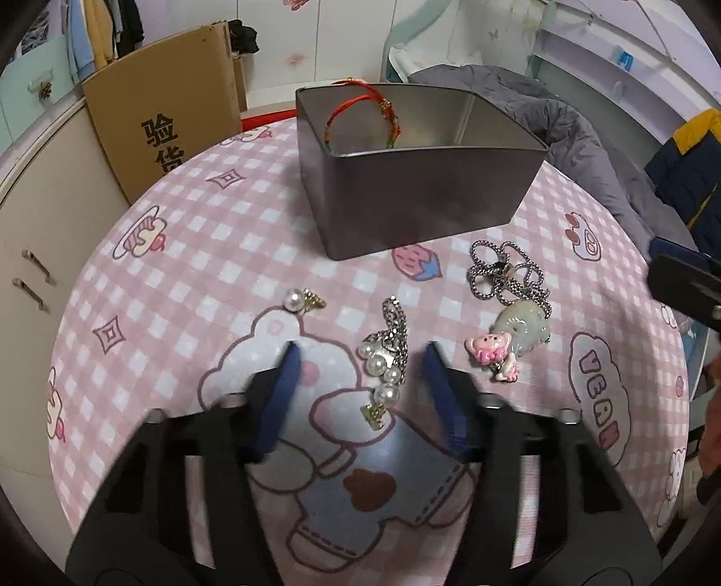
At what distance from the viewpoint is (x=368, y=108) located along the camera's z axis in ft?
0.55

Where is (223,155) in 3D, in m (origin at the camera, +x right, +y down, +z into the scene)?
(-0.123, -0.109, 0.208)

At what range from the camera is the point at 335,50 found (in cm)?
107.7

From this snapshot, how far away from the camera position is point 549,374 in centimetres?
12.4

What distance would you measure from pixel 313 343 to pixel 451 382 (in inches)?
2.62

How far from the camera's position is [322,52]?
1.07m

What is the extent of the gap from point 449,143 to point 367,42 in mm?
1414

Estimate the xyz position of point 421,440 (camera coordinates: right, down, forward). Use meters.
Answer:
(0.026, 0.071, 0.106)

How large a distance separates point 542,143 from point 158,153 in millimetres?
926

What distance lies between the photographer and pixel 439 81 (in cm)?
100.7

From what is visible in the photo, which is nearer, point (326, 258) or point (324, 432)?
point (324, 432)

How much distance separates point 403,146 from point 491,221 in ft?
0.31

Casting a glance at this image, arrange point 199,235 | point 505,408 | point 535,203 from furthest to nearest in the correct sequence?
point 535,203, point 199,235, point 505,408

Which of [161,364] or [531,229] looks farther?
[531,229]

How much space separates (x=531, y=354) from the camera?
0.13 m

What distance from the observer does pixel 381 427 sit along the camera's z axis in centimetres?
10.8

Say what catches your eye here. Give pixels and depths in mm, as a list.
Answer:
- pink charm (491,356): 120 mm
- lone pearl earring (300,300): 132 mm
- metal tin (419,189): 129 mm

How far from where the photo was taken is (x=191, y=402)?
0.340ft
